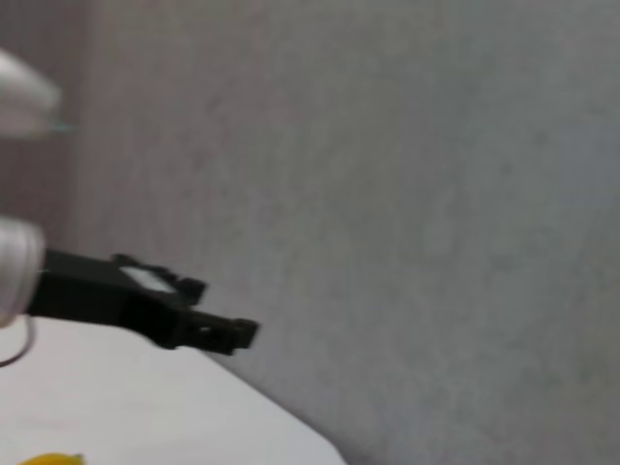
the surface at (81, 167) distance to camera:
110.4 centimetres
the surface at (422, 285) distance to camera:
66.2 centimetres
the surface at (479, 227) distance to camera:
62.2 centimetres
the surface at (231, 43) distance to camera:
85.8 centimetres
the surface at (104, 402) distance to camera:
73.3 centimetres
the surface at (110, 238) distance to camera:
104.5 centimetres
